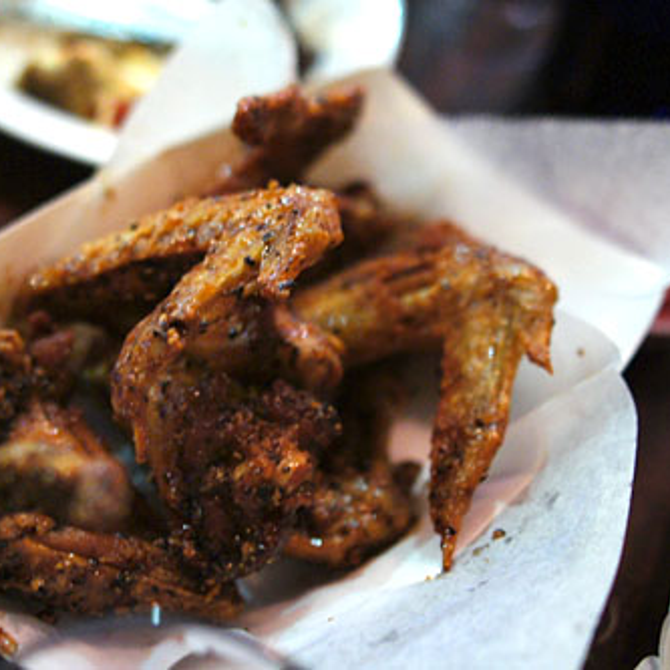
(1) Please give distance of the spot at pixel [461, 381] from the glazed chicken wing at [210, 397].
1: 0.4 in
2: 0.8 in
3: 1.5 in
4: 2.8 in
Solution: 4
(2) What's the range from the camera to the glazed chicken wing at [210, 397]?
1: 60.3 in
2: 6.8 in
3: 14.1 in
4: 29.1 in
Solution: 3
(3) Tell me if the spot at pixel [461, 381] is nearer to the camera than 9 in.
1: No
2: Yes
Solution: 1
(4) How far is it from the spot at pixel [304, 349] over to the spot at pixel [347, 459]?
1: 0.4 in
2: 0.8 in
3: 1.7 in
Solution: 3
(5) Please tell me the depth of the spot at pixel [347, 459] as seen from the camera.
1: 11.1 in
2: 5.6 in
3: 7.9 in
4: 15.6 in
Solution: 4
